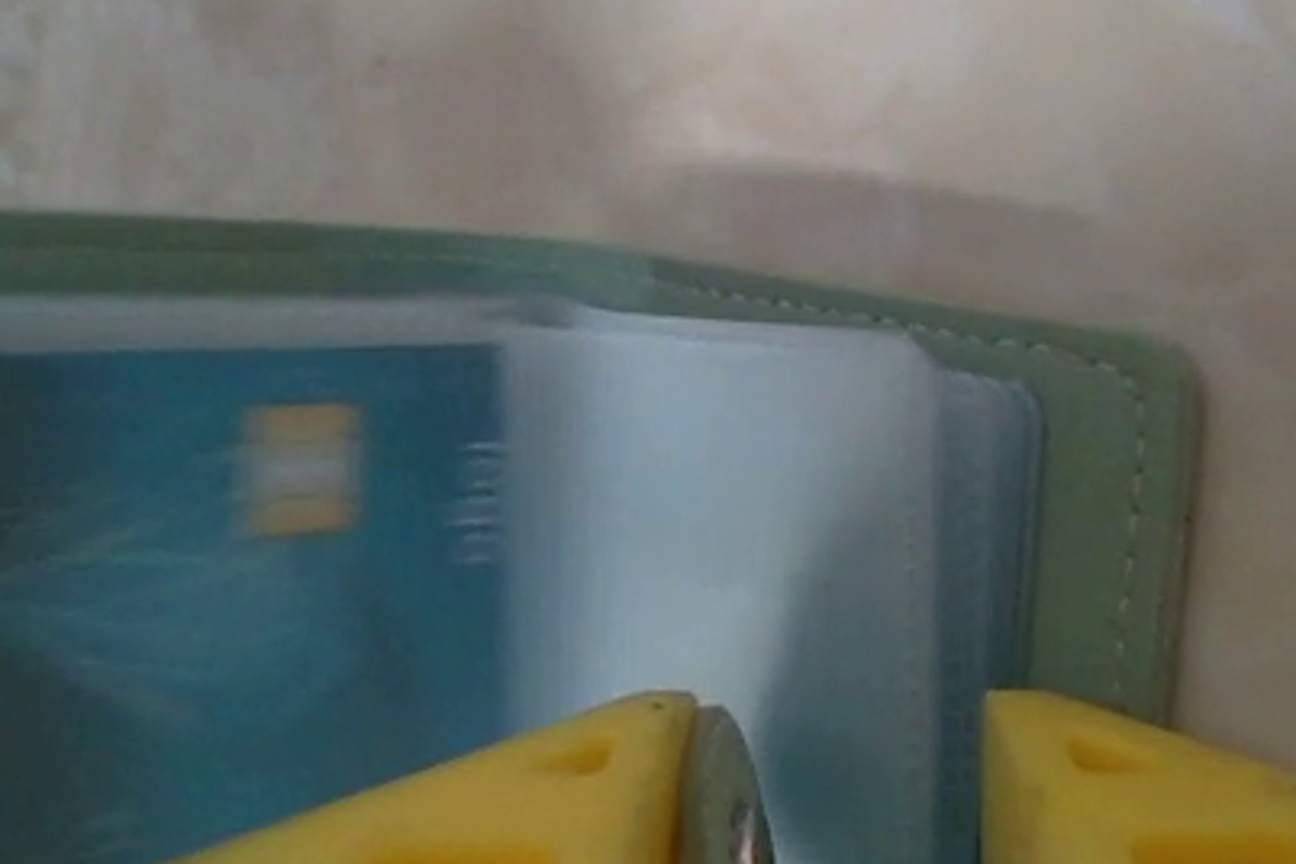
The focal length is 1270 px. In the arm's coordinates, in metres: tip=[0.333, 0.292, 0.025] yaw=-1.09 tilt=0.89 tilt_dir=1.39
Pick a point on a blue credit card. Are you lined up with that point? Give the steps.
Blue credit card: pixel (207, 575)
Spot straight below the gripper: (900, 734)
Gap right in the image ~ -0.041 m
Gap up in the image ~ 0.011 m
Image right, in the arm's axes = (cos(yaw), sin(yaw)) = (cos(-1.09), sin(-1.09)) = (0.462, -0.887)
Image up, in the arm's axes = (-sin(yaw), cos(yaw)) = (0.887, 0.462)
Move = gap right * image right + gap up * image up = -0.041 * (0.462, -0.887) + 0.011 * (0.887, 0.462) = (-0.009, 0.041) m
Goal = tip + move = (0.333, 0.292) + (-0.009, 0.041) = (0.324, 0.333) m
Length of the move = sqrt((-0.009)**2 + 0.041**2) = 0.042 m
Lined up (within 0.02 m)? 0.042 >= 0.02, so no
